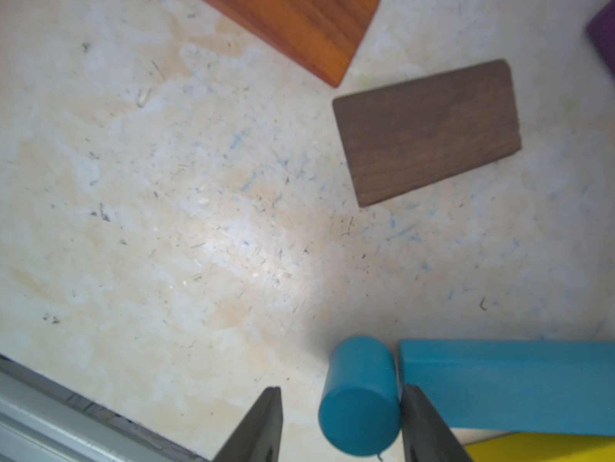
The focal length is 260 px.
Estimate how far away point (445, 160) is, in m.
0.08
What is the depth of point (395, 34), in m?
0.09
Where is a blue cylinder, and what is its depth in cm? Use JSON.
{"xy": [359, 395], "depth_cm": 8.7}
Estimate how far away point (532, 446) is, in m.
0.11
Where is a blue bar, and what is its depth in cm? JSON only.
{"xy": [527, 386], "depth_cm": 9.6}
